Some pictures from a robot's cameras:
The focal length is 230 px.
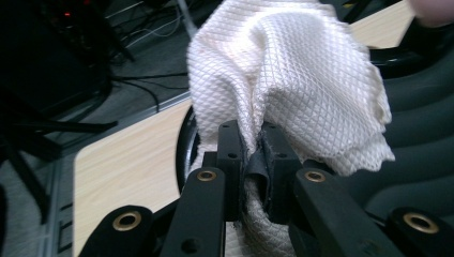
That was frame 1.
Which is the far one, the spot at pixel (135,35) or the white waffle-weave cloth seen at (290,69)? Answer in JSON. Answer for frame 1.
{"value": "spot at pixel (135,35)"}
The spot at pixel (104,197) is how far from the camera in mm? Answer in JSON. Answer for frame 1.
{"value_mm": 364}
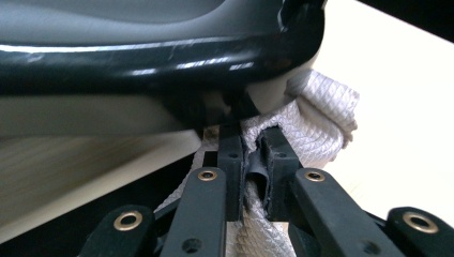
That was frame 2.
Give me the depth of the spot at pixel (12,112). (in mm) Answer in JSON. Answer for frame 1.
{"value_mm": 1071}
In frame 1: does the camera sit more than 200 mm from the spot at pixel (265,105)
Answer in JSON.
{"value": false}
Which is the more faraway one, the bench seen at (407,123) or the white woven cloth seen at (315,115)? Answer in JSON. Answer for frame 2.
{"value": "bench"}
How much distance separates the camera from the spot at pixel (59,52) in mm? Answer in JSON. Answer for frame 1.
{"value_mm": 1167}
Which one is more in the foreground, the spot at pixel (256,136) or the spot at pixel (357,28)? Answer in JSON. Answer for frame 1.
{"value": "spot at pixel (256,136)"}
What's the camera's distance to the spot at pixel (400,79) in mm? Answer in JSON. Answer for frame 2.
{"value_mm": 251}
